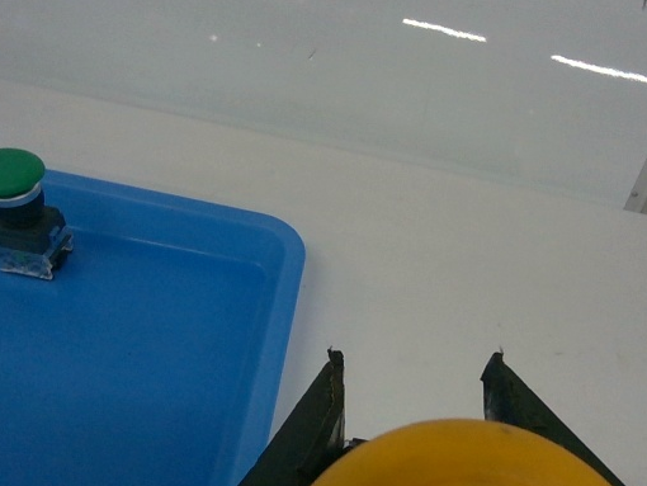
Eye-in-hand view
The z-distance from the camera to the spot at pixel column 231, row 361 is 31.0 cm.
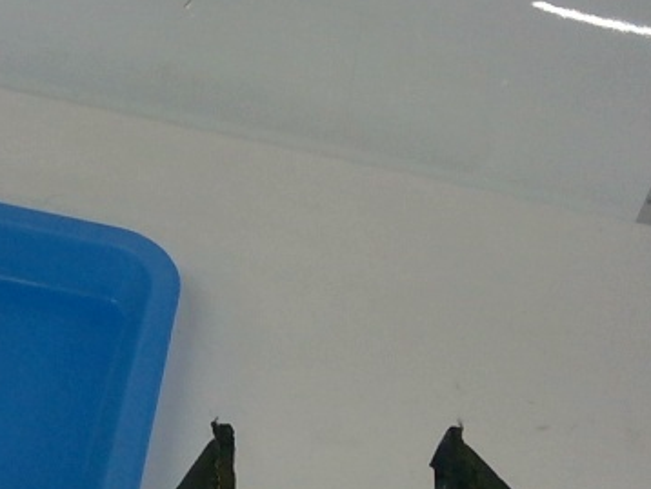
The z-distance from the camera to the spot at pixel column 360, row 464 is 33.1 cm.
